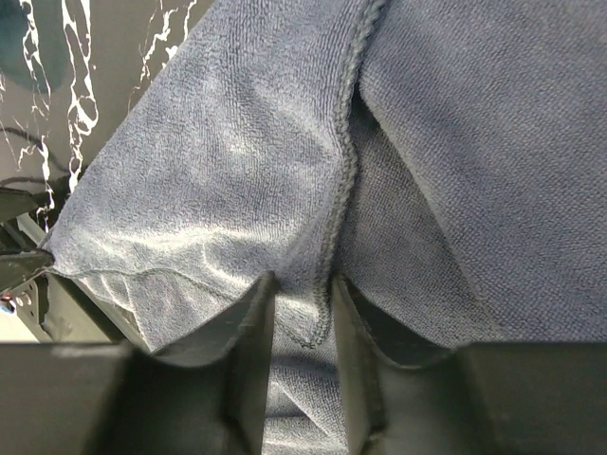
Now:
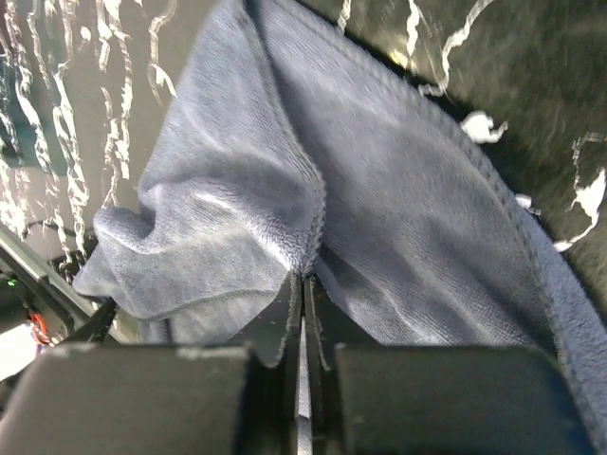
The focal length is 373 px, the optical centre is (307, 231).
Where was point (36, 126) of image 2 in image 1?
[29, 9]
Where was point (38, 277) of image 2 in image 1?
[4, 220]
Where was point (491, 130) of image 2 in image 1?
out of view
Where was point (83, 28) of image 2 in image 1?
out of view
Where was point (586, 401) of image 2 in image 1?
out of view
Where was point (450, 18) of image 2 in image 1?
out of view
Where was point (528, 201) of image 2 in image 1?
out of view
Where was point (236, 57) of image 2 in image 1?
out of view
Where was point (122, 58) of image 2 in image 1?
out of view
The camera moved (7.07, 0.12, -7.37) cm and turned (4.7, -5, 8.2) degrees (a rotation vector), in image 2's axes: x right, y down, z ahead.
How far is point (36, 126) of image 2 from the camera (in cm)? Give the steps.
In image 1: (29, 9)
Lens distortion: small
Corrected for the turn = (29, 9) rotated by (-4.7, 5, -8.2) degrees = (62, 95)
Disparity in y = 95 - 126 = -31 px
Pixels from centre = 95 - 231 = -136 px
Depth = (focal length · move down - pixels from centre · move ahead) / disparity = (373 · 0.12 - (-136) · (-7.37)) / (-31) = (44.76 - 1002.32) / (-31) = -957.56 / (-31) = 30.9 cm
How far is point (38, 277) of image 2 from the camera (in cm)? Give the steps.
In image 1: (4, 220)
Lens distortion: small
Corrected for the turn = (4, 220) rotated by (-4.7, 5, -8.2) degrees = (57, 289)
Disparity in x = 57 - 38 = 19 px
Pixels from centre = 57 - 307 = -250 px
Depth = (focal length · move right - pixels from centre · move ahead) / disparity = (373 · 7.07 - (-250) · (-7.37)) / 19 = (2637.11 - 1842.5) / 19 = 794.61 / 19 = 41.8 cm
